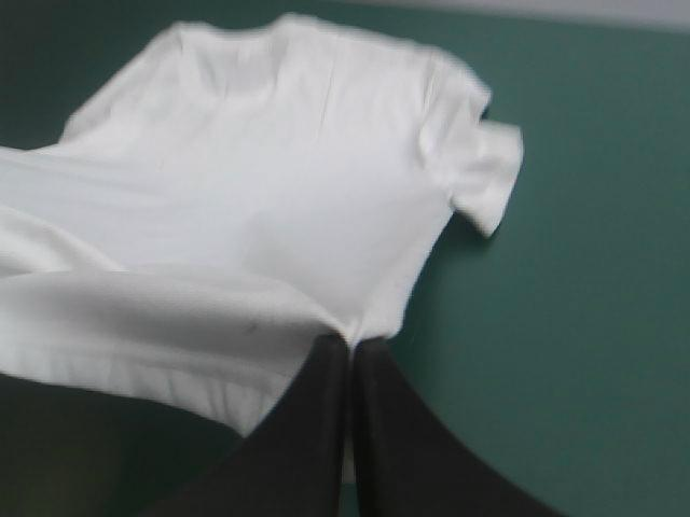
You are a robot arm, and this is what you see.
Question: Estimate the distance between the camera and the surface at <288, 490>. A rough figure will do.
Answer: 6 cm

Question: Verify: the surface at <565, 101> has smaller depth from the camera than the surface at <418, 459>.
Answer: no

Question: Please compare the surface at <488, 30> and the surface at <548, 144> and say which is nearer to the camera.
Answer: the surface at <548, 144>

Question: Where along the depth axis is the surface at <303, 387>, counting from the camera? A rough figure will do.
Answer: 9 cm

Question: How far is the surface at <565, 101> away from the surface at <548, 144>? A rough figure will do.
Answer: 6 cm

